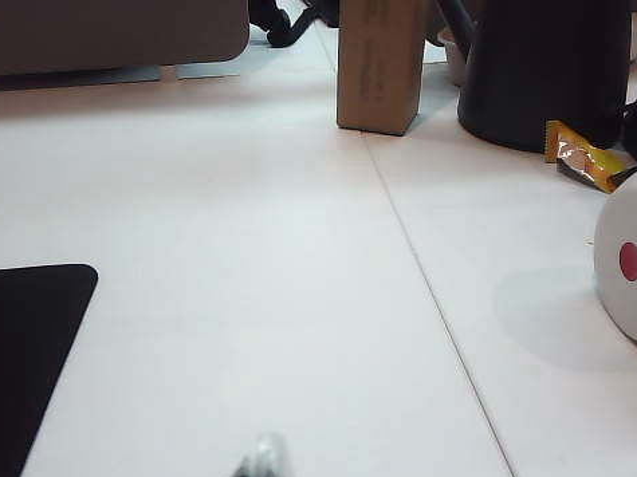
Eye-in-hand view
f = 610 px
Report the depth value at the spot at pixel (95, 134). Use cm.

Looks like 59.1 centimetres.

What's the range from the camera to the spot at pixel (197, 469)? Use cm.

26.1 centimetres from the camera.

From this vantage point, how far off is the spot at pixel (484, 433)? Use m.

0.273 metres, roughly.

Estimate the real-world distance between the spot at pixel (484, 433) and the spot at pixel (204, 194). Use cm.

About 29.0 centimetres, straight-line.

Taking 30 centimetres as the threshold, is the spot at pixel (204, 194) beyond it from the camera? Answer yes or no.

yes

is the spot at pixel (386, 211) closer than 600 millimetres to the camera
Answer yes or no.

yes

